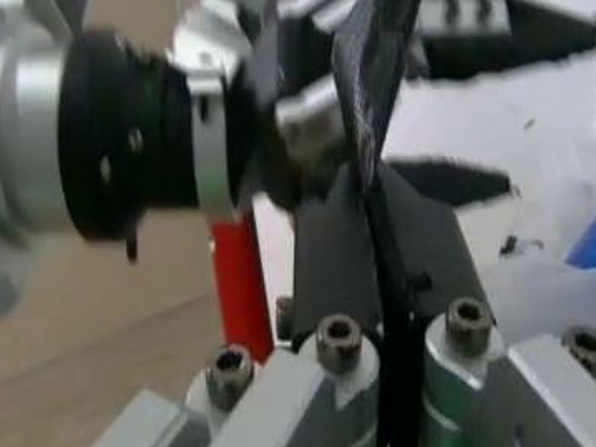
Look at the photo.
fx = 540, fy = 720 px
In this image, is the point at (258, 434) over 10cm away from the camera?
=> no
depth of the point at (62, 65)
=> 19.9cm
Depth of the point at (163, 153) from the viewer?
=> 20.5cm
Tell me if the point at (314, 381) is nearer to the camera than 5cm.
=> no
